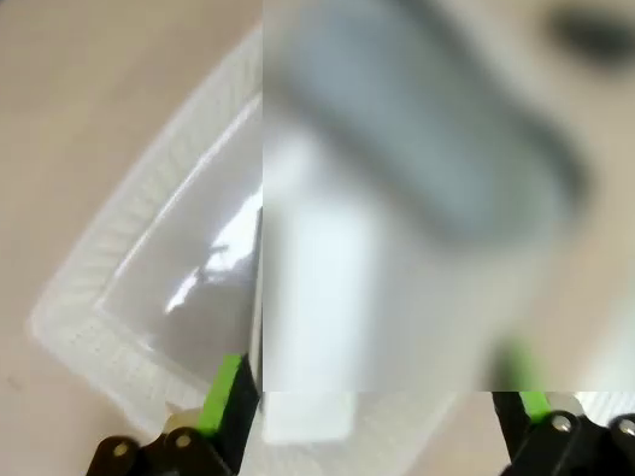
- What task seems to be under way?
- The gripper seems to be working at a pale plastic tray, perhaps to move something into or out of it, but the blur makes this unclear.
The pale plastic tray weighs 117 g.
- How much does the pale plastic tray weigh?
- The pale plastic tray weighs 117 g.
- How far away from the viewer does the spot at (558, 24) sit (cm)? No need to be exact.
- 34cm
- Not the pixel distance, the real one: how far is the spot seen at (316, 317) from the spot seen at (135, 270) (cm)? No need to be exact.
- 12cm
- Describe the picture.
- A black and green two-fingered gripper is over a whitish, ribbed-edged plastic tray on a beige surface, with a large part of the view heavily blurred, including a grey-blue shape and a dark spot.
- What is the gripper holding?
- It can't be made out for certain, because much of the area between and above the fingers is blurred.
